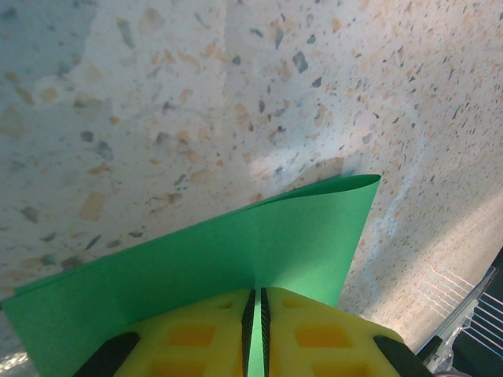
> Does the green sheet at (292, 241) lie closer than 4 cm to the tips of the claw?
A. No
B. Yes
B
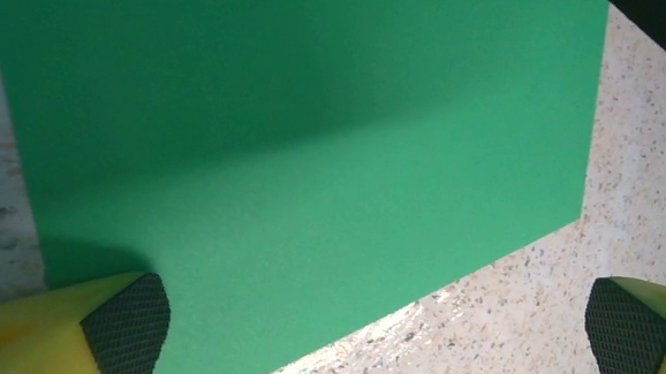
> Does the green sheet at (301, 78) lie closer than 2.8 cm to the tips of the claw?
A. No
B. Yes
A
